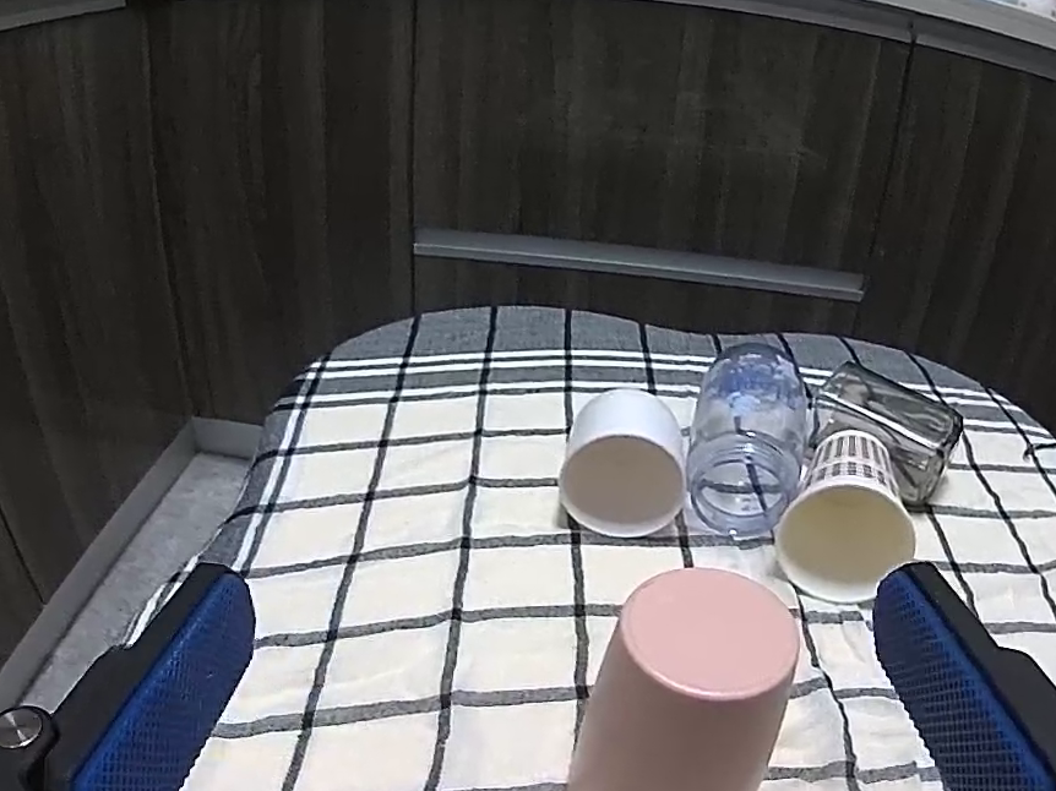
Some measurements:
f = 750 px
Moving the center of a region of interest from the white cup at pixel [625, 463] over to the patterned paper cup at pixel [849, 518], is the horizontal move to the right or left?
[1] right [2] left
[1]
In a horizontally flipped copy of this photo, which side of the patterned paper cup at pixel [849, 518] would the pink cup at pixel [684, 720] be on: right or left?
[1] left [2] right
[2]
